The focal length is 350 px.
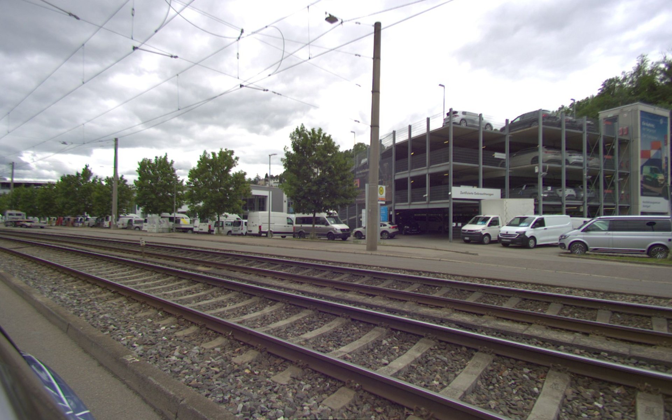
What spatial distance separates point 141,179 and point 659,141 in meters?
50.4

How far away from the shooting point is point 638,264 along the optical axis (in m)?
13.8

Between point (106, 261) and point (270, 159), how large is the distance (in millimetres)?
19368

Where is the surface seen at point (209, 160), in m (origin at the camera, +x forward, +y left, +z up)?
(30.97, 10.73, 4.16)

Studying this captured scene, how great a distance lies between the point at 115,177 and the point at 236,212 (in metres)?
21.8

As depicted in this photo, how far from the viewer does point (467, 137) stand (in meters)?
29.0

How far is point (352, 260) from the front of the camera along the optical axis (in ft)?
40.3

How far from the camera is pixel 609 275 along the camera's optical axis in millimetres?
11041

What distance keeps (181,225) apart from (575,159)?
38472 millimetres

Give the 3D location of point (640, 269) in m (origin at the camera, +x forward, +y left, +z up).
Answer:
(12.24, -10.84, -2.06)

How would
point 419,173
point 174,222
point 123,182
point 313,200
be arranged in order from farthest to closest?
point 123,182
point 174,222
point 419,173
point 313,200

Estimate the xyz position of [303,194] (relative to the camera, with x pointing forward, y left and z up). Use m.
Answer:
(23.49, 1.82, 0.92)

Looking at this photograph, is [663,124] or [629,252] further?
[663,124]

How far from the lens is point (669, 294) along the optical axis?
279 inches

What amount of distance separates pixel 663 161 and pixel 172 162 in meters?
49.2

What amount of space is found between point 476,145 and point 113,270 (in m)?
29.5

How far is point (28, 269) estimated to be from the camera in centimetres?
924

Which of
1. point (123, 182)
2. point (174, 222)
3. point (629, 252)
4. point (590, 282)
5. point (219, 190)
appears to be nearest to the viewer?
point (590, 282)

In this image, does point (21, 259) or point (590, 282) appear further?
point (21, 259)

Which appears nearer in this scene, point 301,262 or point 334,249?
point 301,262

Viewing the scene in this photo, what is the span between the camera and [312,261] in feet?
35.8

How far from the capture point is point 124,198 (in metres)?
48.7

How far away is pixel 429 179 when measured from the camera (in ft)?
112
